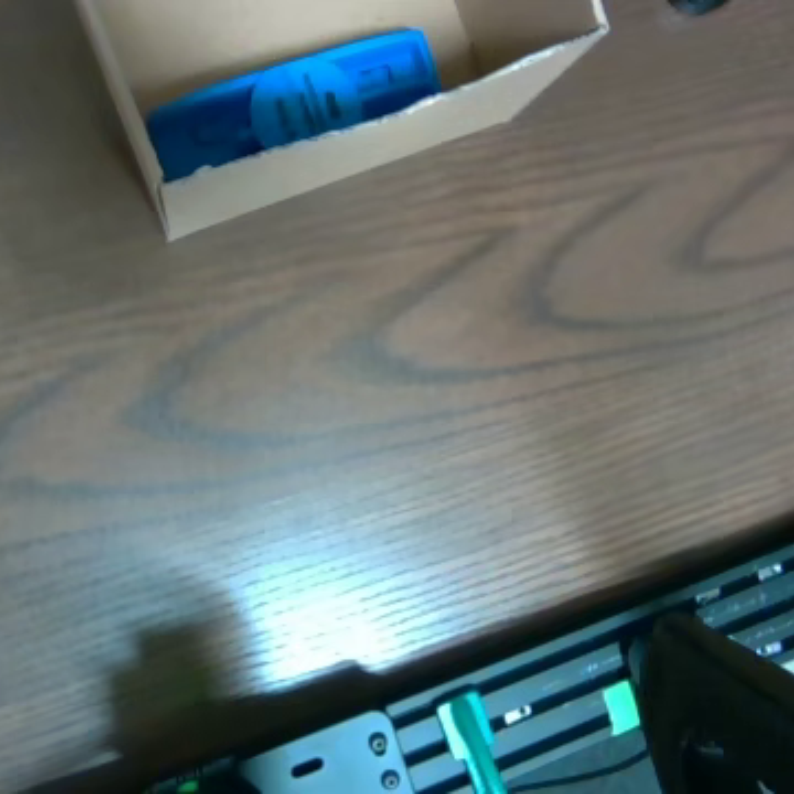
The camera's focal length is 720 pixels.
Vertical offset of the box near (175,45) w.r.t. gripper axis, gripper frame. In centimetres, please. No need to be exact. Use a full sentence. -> Viewed through the wrist-mounted camera, the box is displaced vertically from the gripper's boresight by 7 centimetres up.
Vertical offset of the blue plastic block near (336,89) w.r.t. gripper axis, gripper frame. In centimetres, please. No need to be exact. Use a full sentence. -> Viewed through the wrist-mounted camera, the blue plastic block near (336,89) is displaced vertically from the gripper's boresight by 5 centimetres up.
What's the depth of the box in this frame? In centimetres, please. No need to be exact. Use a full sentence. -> Seen from the camera, the box lies at a depth of 36 centimetres.
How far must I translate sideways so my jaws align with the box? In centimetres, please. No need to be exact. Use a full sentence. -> Laterally, the box lies away from the gripper tips by 6 centimetres to the left.
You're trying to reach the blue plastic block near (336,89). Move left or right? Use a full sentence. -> Compared with the jaws, the blue plastic block near (336,89) is off to the right.
